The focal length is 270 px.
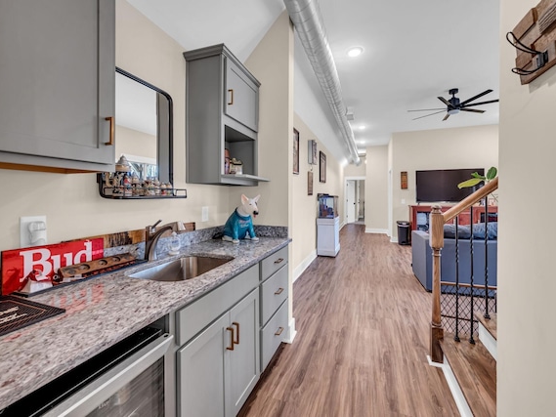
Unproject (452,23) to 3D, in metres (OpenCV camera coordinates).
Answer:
(1.78, -1.89, 2.79)

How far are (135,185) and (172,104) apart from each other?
689 mm

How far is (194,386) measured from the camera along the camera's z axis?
43.2 inches

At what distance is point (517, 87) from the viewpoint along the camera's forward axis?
102cm

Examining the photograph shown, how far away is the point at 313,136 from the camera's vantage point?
5.40 m

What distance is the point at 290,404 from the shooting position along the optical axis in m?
1.65

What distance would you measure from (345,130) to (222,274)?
5.08 metres

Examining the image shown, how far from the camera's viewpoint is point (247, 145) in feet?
7.99

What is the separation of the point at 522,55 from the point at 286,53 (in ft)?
5.85

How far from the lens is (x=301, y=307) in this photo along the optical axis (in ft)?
10.3

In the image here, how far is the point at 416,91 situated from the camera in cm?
454

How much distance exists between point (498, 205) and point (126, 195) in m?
1.80

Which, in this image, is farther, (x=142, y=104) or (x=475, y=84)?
(x=475, y=84)

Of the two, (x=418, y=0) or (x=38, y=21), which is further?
(x=418, y=0)

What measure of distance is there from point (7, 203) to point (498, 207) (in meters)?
2.00

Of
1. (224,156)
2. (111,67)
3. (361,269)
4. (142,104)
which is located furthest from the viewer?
(361,269)

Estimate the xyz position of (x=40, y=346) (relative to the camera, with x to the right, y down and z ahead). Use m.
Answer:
(-0.60, 0.35, 0.66)

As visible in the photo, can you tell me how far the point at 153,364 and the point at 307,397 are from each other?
47.5 inches

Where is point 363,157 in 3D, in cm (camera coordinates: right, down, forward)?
(353, -210, 1115)

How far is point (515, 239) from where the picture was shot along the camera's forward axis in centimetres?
104

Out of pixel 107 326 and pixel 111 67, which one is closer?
pixel 107 326

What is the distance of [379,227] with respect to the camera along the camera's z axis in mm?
9159

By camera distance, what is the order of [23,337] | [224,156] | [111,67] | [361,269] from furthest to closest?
[361,269] → [224,156] → [111,67] → [23,337]
